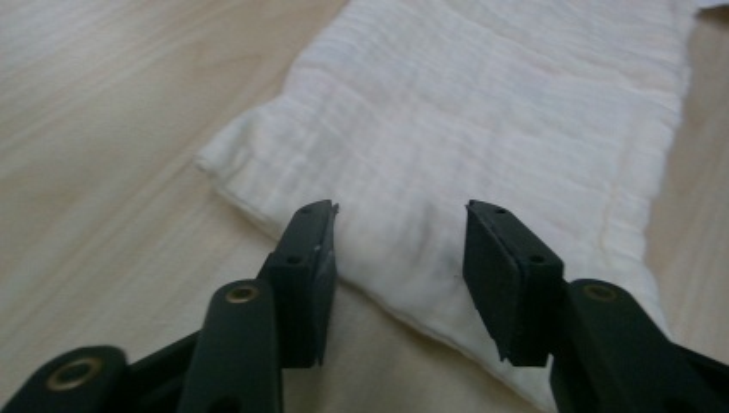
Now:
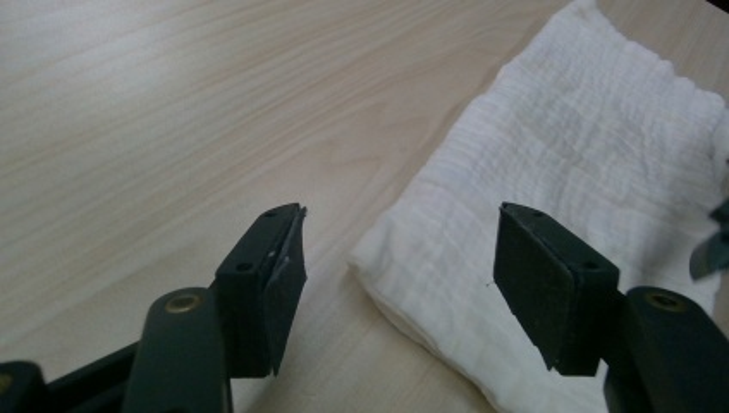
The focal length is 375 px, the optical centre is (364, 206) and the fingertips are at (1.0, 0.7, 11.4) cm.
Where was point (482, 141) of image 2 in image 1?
[376, 15]
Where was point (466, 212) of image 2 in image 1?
[351, 94]
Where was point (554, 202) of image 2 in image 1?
[471, 76]
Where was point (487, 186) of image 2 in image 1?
[377, 63]
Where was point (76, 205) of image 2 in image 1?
out of view
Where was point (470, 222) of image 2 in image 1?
[356, 106]
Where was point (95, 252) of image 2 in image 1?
out of view
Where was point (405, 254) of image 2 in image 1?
[269, 149]
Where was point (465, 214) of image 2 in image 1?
[349, 96]
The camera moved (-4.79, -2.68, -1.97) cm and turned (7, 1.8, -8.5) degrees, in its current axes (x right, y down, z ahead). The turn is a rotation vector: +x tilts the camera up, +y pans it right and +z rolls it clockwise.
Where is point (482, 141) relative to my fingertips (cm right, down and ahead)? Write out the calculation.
In image 1: (376, 15)
Lens distortion: small
With the camera's turn undone = (376, 15) rotated by (-7, -1.8, 8.5) degrees = (387, 72)
Parallax in x = 387 − 482 = -95 px
Pixels from centre = 387 − 364 = 23 px
Depth = (focal length × move right − pixels from centre × move ahead) / parallax = (375 × (-4.79) − 23 × (-1.97)) / (-95) = (-1796.25 − (-45.31)) / (-95) = -1750.94 / (-95) = 18.4 cm
Right of the camera = (x − centre x) × depth / focal length = (482 − 364) × 18.4 / 375 = 5.8 cm
Down from the camera = (y − centre y) × depth / focal length = (141 − 206) × 18.4 / 375 = -3.2 cm
Offset = (right, down, depth) − fingertips = (5.8, -3.2, 18.4) − (1.0, 0.7, 11.4) = (4.8, -3.9, 7.0) cm
Between the fingers? no
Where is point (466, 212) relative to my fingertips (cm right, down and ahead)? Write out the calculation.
In image 1: (351, 94)
Lens distortion: small
With the camera's turn undone = (351, 94) rotated by (-7, -1.8, 8.5) degrees = (353, 141)
Parallax in x = 353 − 466 = -113 px
Pixels from centre = 353 − 364 = -11 px
Depth = (focal length × move right − pixels from centre × move ahead) / parallax = (375 × (-4.79) − (-11) × (-1.97)) / (-113) = (-1796.25 − 21.67) / (-113) = -1817.92 / (-113) = 16.1 cm
Right of the camera = (x − centre x) × depth / focal length = (466 − 364) × 16.1 / 375 = 4.4 cm
Down from the camera = (y − centre y) × depth / focal length = (212 − 206) × 16.1 / 375 = 0.3 cm
Offset = (right, down, depth) − fingertips = (4.4, 0.3, 16.1) − (1.0, 0.7, 11.4) = (3.4, -0.4, 4.7) cm
Between the fingers? no
